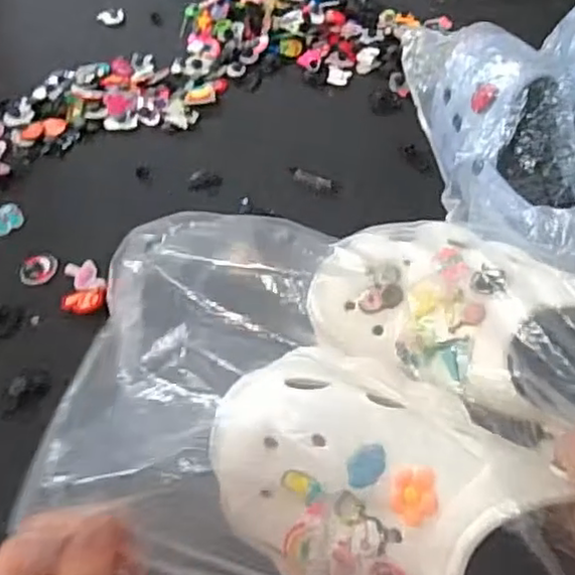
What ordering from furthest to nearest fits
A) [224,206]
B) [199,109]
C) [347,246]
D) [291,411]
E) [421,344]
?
[199,109] > [224,206] > [347,246] > [421,344] > [291,411]

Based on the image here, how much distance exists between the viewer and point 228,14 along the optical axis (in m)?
0.700

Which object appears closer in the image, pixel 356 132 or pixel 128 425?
pixel 128 425

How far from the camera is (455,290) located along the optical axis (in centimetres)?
39.1

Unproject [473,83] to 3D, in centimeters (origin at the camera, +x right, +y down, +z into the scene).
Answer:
(15.5, -17.1, 51.1)

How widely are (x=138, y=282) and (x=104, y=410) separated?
88 millimetres

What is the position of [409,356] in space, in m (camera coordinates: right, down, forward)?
(0.073, 0.039, 0.389)

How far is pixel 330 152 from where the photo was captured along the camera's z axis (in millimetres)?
604

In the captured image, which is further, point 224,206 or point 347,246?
point 224,206

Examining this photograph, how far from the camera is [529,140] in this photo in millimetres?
454

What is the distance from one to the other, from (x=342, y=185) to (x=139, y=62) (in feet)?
0.902

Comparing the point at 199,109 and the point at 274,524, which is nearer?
the point at 274,524

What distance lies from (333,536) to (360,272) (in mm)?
149

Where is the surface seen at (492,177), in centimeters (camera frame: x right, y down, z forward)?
(15.3, -8.1, 46.2)

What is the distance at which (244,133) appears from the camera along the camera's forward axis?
0.628m

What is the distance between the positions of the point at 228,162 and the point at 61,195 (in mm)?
143

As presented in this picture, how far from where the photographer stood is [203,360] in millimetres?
394

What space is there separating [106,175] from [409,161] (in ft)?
0.892

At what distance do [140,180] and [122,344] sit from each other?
235 mm

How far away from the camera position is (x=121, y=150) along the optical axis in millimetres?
629

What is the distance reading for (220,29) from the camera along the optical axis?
69.4cm

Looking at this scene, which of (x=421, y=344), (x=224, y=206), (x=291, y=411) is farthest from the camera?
(x=224, y=206)

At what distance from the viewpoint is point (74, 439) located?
1.153 ft
